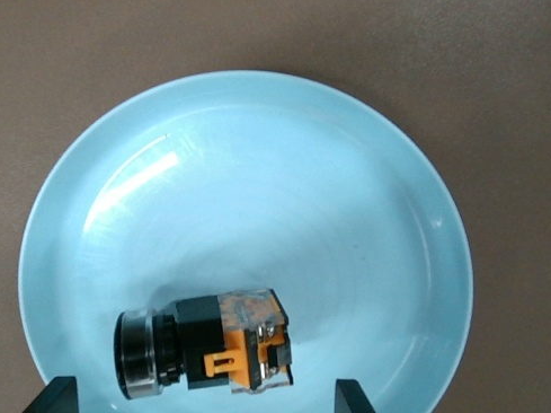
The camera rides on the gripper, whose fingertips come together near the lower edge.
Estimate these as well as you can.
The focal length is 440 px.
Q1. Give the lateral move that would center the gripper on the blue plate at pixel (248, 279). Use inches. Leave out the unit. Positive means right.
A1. 0.7

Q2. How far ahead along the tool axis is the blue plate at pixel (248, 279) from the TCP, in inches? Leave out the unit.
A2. 1.2

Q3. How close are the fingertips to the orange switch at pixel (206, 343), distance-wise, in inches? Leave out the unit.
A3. 0.9

